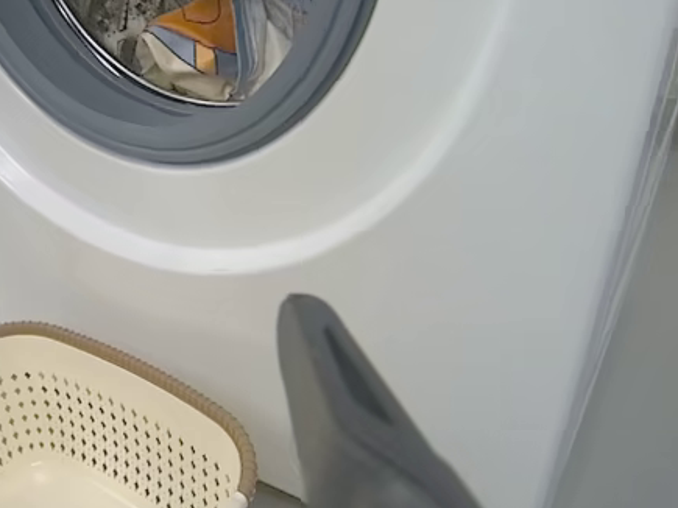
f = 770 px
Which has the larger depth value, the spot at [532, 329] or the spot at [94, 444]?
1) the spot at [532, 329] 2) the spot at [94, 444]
2
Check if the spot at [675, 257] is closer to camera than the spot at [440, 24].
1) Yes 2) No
2
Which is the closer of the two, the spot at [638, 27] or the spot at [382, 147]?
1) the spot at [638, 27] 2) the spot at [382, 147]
1
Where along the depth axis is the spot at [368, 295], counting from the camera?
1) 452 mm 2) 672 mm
1
